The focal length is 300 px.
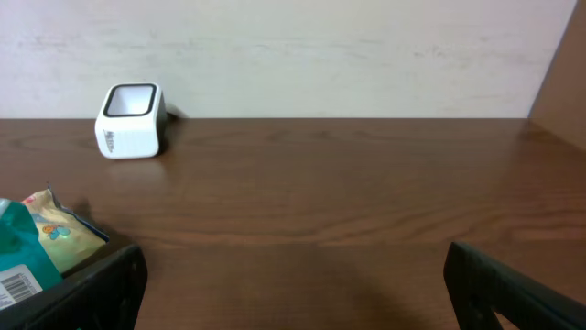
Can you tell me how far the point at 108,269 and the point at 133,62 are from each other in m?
0.564

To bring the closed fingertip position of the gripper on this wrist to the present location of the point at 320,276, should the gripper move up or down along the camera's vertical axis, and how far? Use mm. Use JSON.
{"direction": "down", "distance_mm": 72}

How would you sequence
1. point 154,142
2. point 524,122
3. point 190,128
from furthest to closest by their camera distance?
1. point 524,122
2. point 190,128
3. point 154,142

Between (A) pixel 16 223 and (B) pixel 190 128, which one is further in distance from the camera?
(B) pixel 190 128

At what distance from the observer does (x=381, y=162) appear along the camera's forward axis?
462mm

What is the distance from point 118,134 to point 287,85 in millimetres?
302

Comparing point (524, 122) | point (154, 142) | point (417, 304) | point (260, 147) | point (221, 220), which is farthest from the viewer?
point (524, 122)

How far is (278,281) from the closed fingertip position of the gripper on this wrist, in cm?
19.7

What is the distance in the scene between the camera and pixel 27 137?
522 mm

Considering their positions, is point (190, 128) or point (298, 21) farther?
point (190, 128)

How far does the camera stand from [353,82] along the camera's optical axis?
57.5 centimetres

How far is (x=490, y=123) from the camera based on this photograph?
60.4 centimetres

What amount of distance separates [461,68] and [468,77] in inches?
1.01

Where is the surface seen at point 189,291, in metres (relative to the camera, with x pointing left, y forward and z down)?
(0.091, 0.266, 0.116)

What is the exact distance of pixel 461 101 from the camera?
0.603 metres

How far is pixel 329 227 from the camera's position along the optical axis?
339 millimetres

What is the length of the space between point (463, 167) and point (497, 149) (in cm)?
10.8

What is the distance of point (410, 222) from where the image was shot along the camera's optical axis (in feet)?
1.142

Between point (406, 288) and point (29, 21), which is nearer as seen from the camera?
point (406, 288)

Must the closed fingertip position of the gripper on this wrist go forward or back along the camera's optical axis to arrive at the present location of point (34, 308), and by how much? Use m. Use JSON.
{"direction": "back", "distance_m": 0.032}

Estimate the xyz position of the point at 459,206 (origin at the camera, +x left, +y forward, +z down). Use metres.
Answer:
(-0.214, 0.375, 0.055)

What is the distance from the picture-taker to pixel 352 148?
0.502 m

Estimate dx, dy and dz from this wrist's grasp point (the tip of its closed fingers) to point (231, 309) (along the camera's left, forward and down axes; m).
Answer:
(0.050, 0.158, 0.090)

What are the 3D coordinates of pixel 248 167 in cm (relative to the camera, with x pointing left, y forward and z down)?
(6.3, 44.7, 0.5)

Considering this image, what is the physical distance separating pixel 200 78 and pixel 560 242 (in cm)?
57.9

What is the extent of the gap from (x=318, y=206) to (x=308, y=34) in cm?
32.5

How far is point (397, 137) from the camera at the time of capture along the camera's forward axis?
539 millimetres
